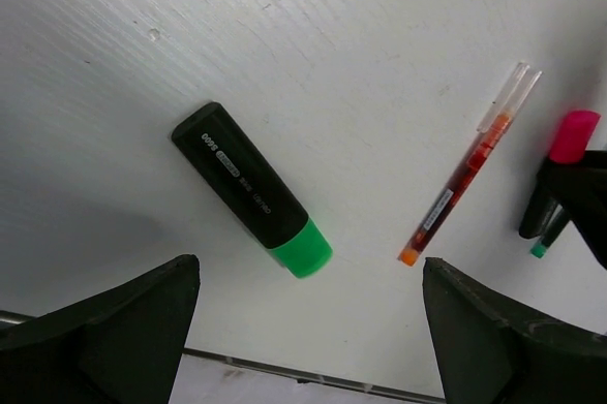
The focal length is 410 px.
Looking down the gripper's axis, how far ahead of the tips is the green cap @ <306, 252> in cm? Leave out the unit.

3.8

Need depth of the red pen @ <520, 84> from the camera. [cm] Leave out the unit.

23.5

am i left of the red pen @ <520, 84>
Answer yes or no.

Yes

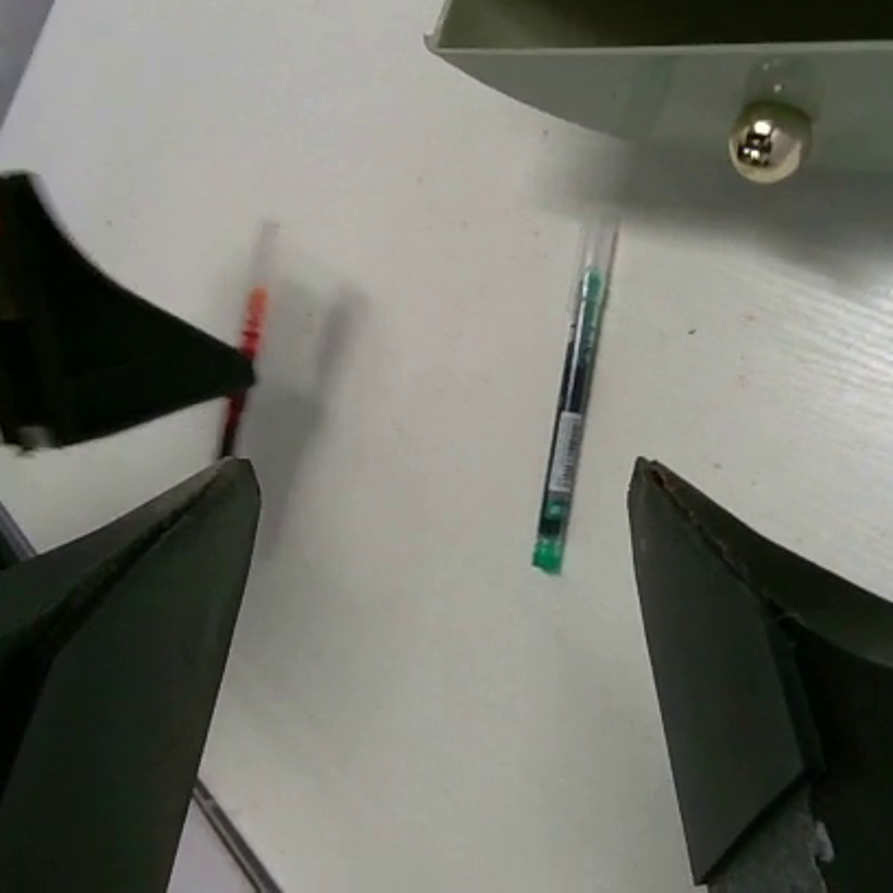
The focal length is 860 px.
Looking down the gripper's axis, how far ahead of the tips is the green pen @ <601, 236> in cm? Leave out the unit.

17.9

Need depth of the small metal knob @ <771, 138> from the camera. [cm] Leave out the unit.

23.7

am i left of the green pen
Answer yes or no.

Yes

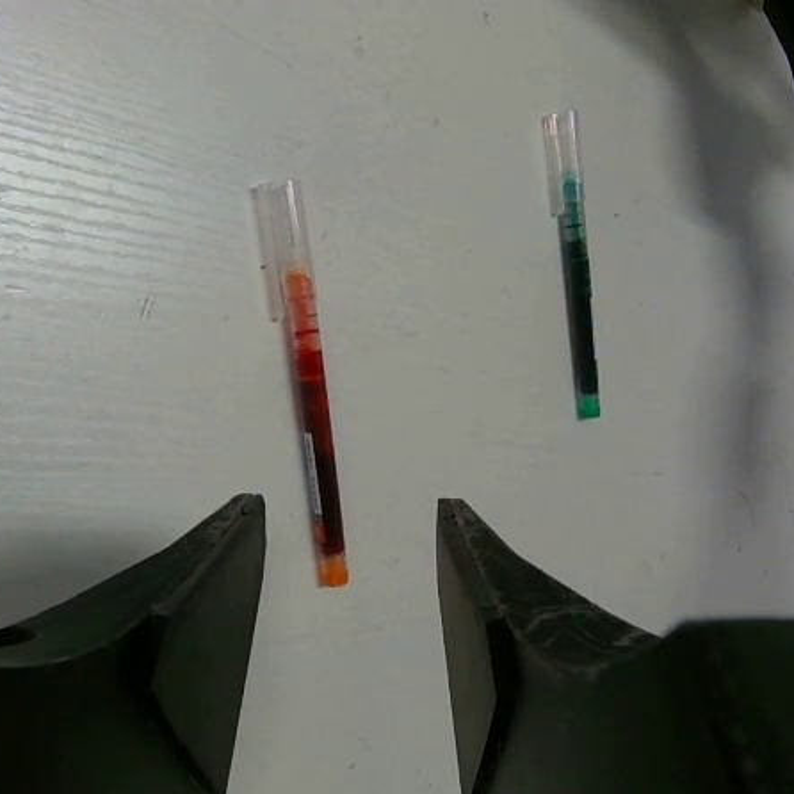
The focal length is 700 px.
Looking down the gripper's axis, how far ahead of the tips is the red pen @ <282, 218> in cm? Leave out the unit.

11.6

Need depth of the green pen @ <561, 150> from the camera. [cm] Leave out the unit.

31.4

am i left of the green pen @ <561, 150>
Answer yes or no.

Yes

